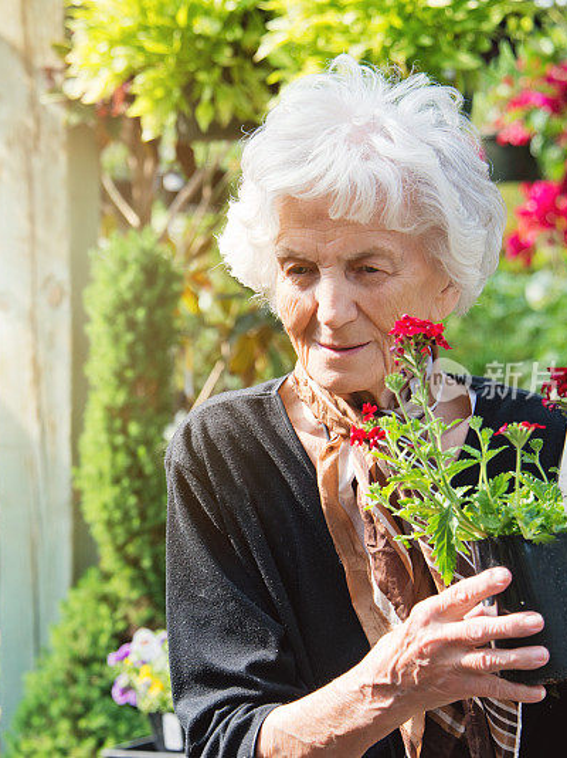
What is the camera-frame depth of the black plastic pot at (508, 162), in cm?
307.6
